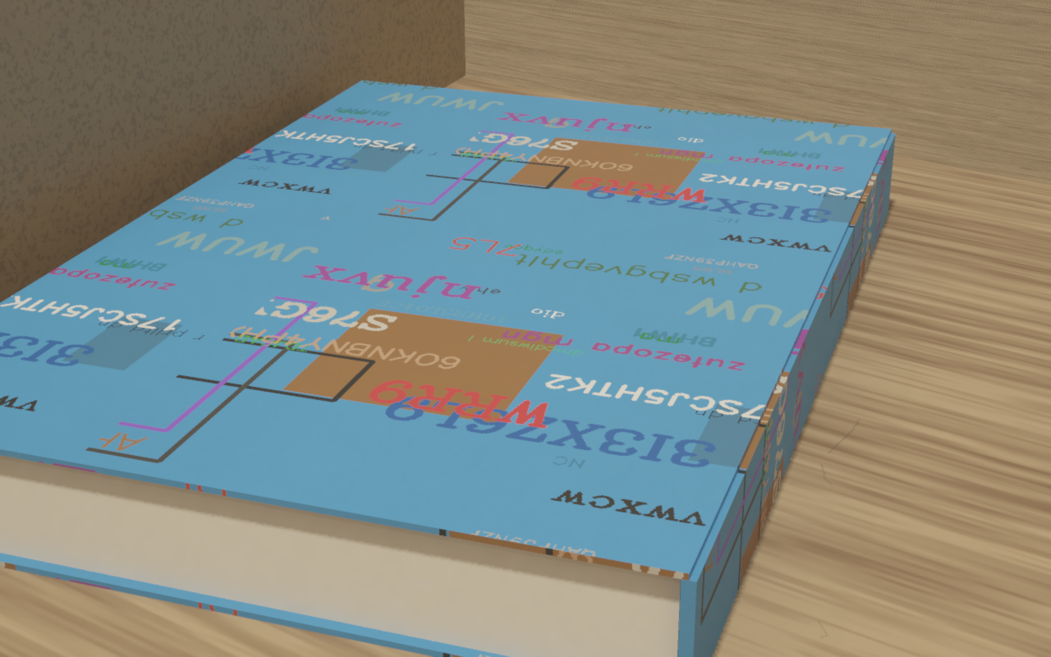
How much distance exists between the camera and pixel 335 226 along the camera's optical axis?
12.10 inches

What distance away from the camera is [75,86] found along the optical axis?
1.032 feet

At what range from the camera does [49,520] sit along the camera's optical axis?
23.1 cm

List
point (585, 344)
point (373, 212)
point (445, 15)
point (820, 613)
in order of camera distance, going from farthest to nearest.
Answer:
point (445, 15), point (373, 212), point (585, 344), point (820, 613)

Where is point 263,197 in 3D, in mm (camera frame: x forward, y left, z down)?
(323, 53, -27)

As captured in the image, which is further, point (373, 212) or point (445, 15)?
point (445, 15)

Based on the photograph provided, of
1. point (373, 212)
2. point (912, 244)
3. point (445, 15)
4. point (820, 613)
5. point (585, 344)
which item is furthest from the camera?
point (445, 15)

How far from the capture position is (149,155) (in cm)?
34.1

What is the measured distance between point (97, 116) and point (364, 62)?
0.371 feet

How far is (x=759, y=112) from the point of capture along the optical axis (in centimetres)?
260.3

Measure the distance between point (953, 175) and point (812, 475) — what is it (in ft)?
0.532

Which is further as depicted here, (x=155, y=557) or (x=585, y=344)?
(x=585, y=344)

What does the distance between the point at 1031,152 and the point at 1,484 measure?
2.348 m

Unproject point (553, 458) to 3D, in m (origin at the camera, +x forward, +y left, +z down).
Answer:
(0.223, -0.004, 0.018)

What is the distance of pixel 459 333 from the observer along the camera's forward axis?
0.858 feet

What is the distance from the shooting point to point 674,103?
2649 millimetres

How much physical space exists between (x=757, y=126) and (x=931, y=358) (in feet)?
0.287

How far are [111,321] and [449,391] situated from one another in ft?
0.209

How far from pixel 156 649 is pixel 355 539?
0.031 m

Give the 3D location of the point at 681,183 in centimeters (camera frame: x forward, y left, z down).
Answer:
(32.9, -3.2, -3.0)

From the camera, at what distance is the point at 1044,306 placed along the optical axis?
0.321 m

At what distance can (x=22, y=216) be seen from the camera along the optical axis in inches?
12.06
